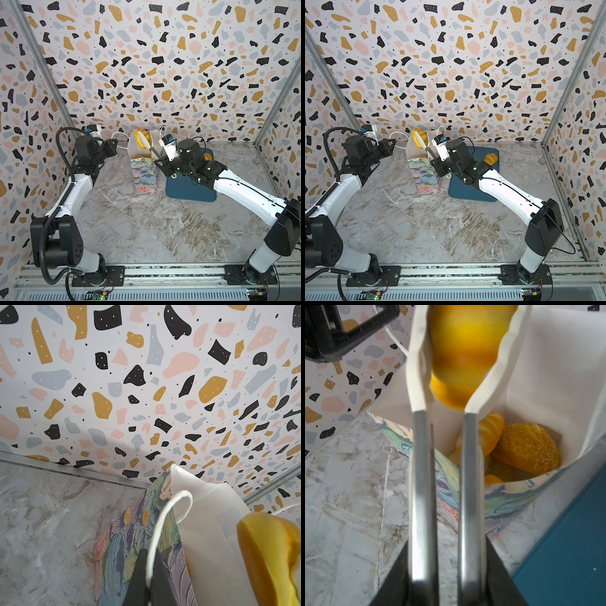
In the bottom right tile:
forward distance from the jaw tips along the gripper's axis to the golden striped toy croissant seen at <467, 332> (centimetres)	5
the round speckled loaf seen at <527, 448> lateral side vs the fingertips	right
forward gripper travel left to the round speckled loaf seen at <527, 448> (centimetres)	17
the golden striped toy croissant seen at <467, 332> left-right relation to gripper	right
